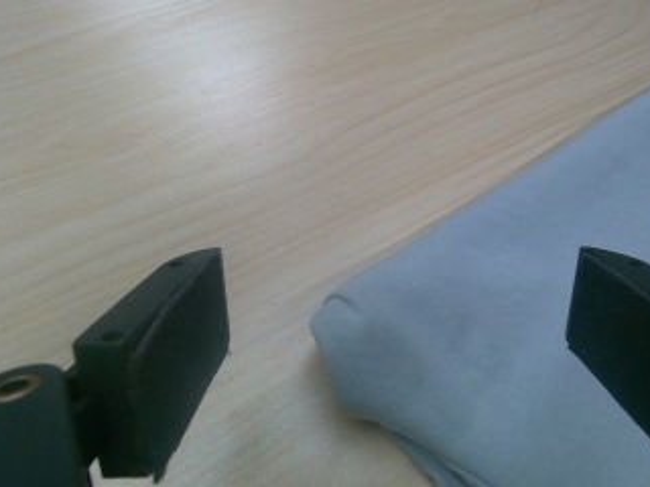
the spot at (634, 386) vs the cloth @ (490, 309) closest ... spot at (634, 386)
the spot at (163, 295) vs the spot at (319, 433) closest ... spot at (163, 295)
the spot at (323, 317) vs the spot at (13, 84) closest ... spot at (323, 317)
